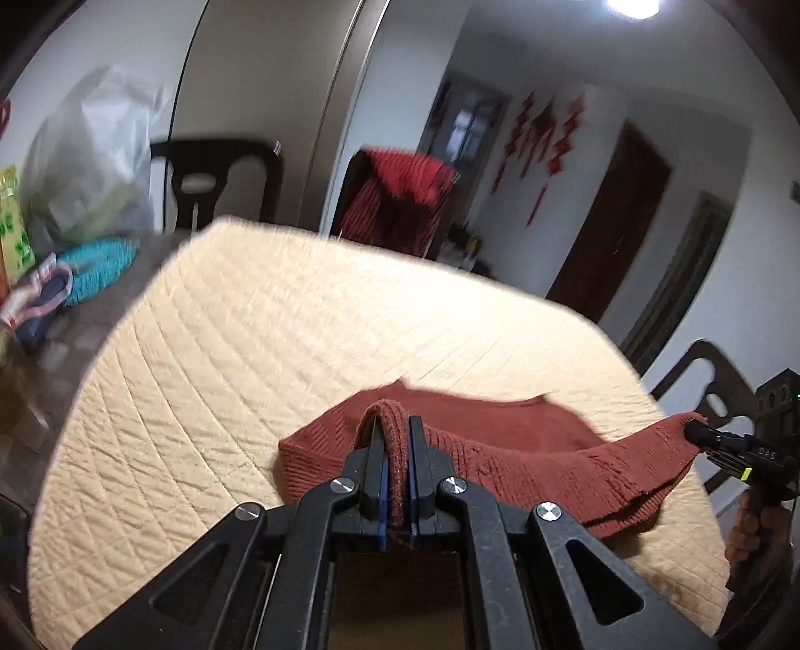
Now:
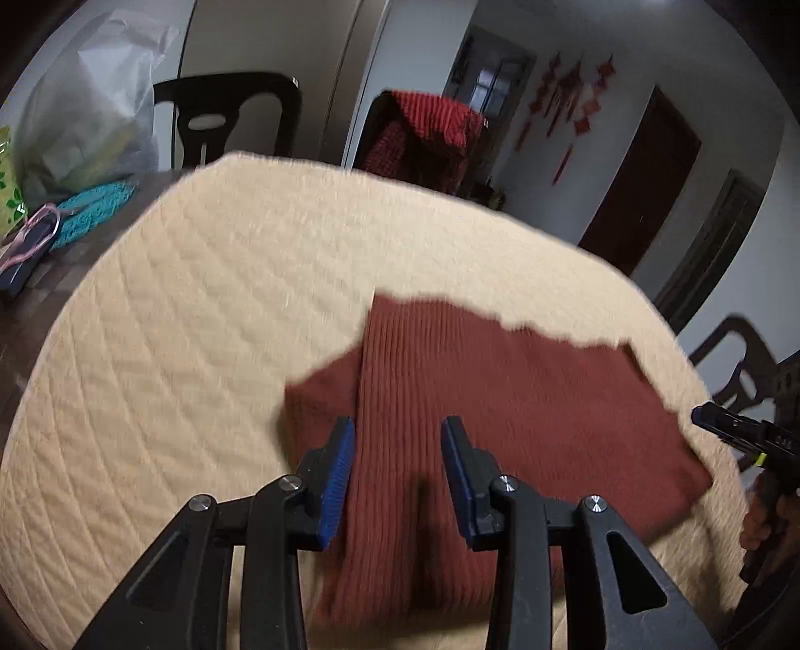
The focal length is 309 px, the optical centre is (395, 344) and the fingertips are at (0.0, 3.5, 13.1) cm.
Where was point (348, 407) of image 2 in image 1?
[325, 458]
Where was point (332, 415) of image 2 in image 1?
[313, 463]
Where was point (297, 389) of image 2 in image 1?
[287, 443]
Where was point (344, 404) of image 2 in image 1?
[321, 456]
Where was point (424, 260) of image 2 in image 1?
[390, 332]
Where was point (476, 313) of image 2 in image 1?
[429, 389]
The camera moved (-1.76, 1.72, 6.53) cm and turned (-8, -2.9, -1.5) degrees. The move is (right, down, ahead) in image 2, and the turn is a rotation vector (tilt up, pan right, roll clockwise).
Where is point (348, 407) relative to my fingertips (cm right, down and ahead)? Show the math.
Same point in image 1: (325, 458)
Lens distortion: small
With the camera's turn undone = (325, 458) rotated by (8, 2.9, 1.5) degrees = (341, 409)
Shift in x = 341 - 348 = -7 px, too small to triangulate
Estimated depth ≈ 15.5 cm
Right of the camera = (x - centre x) · depth / focal length = (348 - 395) · 15.5 / 309 = -2.4 cm
Down from the camera = (y - centre y) · depth / focal length = (407 - 344) · 15.5 / 309 = 3.2 cm
Offset = (right, down, depth) - fingertips = (-2.4, 3.2, 15.5) - (0.0, 3.5, 13.1) = (-2.4, -0.3, 2.4) cm
Would closing now pinch that exact spot? no
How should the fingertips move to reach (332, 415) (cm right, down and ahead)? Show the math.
Same point in image 1: (313, 463)
Lens distortion: small
With the camera's turn undone = (313, 463) rotated by (8, 2.9, 1.5) degrees = (330, 413)
Shift in x = 330 - 332 = -2 px, too small to triangulate
Estimated depth ≈ 14.9 cm
Right of the camera = (x - centre x) · depth / focal length = (332 - 395) · 14.9 / 309 = -3.0 cm
Down from the camera = (y - centre y) · depth / focal length = (415 - 344) · 14.9 / 309 = 3.4 cm
Offset = (right, down, depth) - fingertips = (-3.0, 3.4, 14.9) - (0.0, 3.5, 13.1) = (-3.0, -0.1, 1.8) cm
Would closing now pinch that exact spot? no
